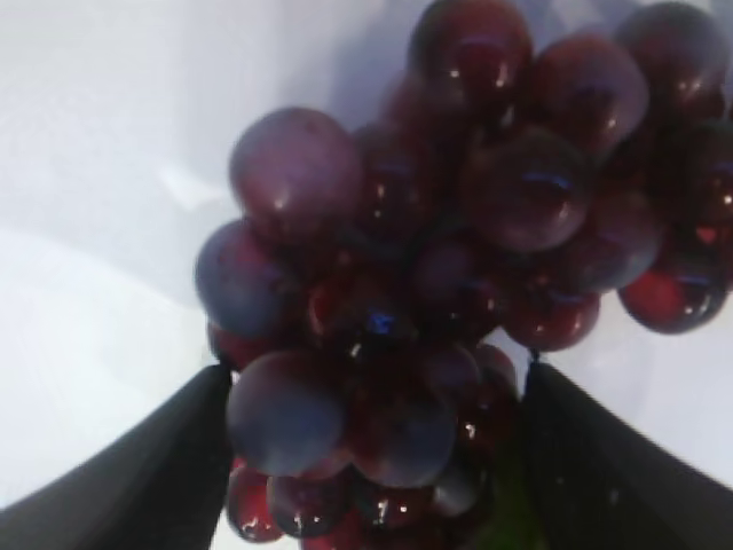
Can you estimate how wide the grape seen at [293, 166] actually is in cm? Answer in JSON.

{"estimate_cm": 1.6}

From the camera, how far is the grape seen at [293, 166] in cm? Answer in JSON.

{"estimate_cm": 6.8}

